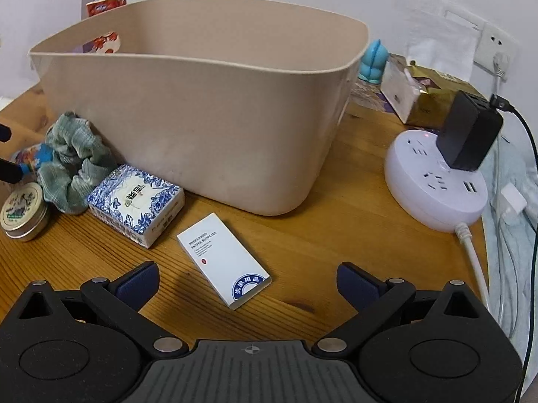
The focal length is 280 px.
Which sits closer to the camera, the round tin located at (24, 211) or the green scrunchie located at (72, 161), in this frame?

round tin

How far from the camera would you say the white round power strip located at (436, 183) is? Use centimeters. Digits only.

19.2

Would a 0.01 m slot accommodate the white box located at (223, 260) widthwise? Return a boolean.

False

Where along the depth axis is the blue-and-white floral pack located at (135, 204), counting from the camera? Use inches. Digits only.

6.9

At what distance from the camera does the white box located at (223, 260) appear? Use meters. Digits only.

0.162

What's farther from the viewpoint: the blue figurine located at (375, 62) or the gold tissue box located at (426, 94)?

blue figurine

